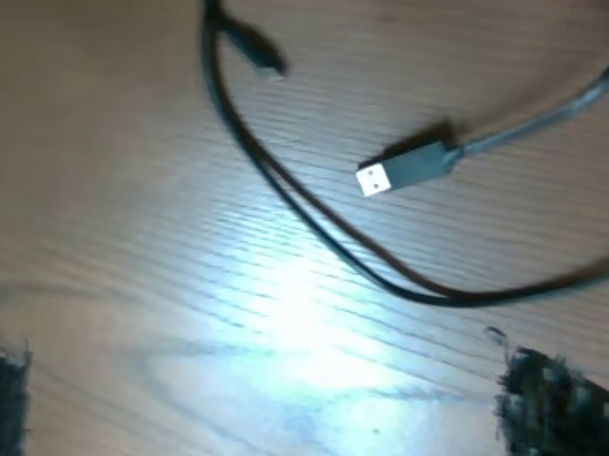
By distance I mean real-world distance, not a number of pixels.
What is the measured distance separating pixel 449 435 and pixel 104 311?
0.640ft

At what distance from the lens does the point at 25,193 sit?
27.6 cm

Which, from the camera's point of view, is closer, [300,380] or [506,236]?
[506,236]

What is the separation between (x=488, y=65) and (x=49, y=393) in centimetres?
31.0

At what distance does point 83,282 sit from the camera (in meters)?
0.29

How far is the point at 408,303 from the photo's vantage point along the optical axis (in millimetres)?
254

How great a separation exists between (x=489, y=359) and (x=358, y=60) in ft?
0.49

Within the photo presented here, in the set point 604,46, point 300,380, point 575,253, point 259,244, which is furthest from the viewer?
point 300,380

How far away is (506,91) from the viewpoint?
8.49 inches

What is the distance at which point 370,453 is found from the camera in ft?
0.94

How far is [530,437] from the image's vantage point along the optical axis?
8.9cm

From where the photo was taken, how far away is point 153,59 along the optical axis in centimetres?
23.8

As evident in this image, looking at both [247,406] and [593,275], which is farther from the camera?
[247,406]

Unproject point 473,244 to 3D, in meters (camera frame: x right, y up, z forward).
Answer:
(0.073, -0.007, 0.239)

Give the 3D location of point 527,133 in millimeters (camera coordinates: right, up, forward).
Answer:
(89, 38, 220)

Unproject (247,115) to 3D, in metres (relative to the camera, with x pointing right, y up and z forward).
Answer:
(-0.027, 0.052, 0.239)

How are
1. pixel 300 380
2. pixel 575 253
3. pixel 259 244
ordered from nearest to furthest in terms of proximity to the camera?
pixel 575 253
pixel 259 244
pixel 300 380

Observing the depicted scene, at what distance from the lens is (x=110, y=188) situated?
0.27 m

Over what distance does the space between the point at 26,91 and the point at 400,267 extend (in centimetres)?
20.7

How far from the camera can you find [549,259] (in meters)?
0.23

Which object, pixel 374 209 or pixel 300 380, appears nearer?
pixel 374 209

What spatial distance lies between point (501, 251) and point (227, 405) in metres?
0.17

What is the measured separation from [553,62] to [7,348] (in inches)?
13.16
